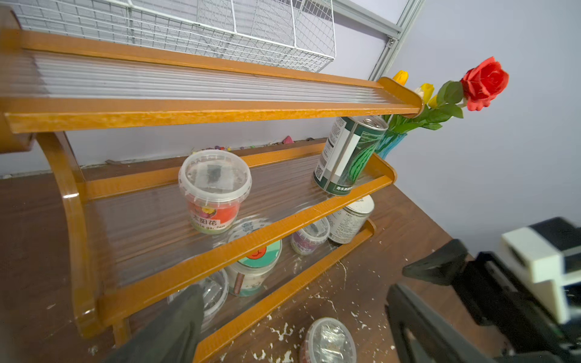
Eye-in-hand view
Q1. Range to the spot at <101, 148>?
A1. 42.8 cm

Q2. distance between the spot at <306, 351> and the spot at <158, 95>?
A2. 30.8 cm

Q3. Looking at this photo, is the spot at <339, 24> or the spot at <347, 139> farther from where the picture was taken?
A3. the spot at <339, 24>

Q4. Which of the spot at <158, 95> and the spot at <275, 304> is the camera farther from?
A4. the spot at <275, 304>

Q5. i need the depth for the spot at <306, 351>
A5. 26.2 cm

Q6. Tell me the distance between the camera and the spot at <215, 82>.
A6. 18.4 cm

